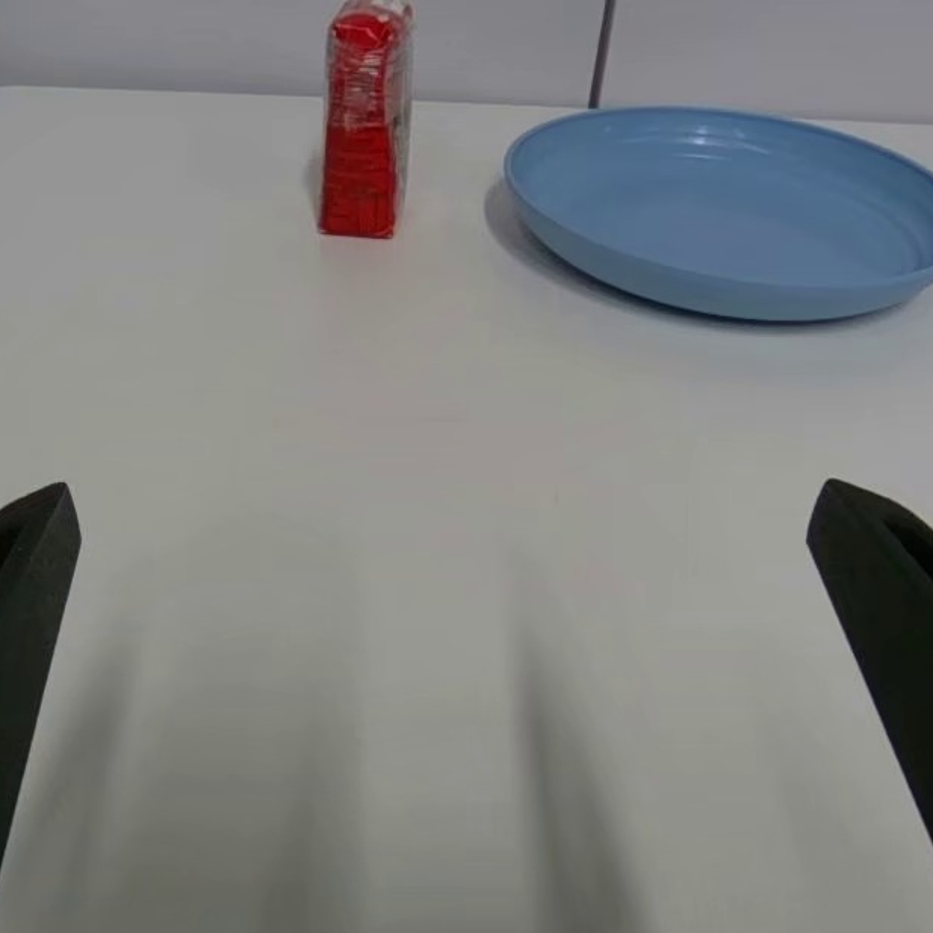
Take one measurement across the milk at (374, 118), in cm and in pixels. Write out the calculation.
True size ≈ 3.5 cm
Opposite edges: (325, 116), (408, 120)
Apparent size = √((408 - 325)² + (120 - 116)²) = 83 px
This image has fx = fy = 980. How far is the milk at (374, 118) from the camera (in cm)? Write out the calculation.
Depth = focal length · true size / apparent size = 980 · 3.5 / 83 = 41.3 cm
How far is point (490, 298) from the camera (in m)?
0.39
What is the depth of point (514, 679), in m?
0.24
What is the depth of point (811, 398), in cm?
34.5
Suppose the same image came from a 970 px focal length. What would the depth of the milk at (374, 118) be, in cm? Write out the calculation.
Depth = focal length · true size / apparent size = 970 · 3.5 / 83 = 40.9 cm
